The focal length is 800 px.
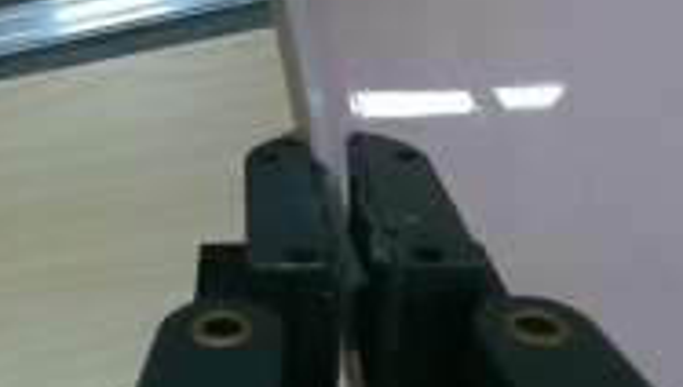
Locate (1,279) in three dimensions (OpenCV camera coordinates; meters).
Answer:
(-0.128, 0.032, 0.289)

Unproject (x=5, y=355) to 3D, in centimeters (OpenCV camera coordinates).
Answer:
(-12.0, 5.8, 27.5)

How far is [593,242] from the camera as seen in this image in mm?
179

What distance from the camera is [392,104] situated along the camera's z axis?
0.172 meters

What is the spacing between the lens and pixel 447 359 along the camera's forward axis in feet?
0.266

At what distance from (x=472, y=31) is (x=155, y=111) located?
7.48 inches

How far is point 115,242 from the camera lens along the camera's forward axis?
0.301m

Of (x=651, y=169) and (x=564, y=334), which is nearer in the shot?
(x=564, y=334)

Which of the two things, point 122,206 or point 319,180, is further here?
point 122,206

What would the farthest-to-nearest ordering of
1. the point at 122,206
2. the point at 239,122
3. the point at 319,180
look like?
the point at 239,122 > the point at 122,206 > the point at 319,180

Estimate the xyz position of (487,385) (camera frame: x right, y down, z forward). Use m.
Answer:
(0.012, 0.016, 0.069)

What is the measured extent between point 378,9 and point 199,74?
185 mm

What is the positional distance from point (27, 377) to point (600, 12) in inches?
8.58

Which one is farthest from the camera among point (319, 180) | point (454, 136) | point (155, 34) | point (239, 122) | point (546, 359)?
point (155, 34)

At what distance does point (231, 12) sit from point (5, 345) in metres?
0.940

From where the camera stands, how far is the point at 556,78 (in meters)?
0.181

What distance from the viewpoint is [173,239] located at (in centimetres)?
30.4

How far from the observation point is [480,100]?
0.580 ft

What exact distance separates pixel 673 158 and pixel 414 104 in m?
0.061

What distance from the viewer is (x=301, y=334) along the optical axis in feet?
0.265

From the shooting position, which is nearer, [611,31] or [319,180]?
[319,180]

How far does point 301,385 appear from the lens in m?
0.081

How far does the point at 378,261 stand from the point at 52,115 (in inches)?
10.93
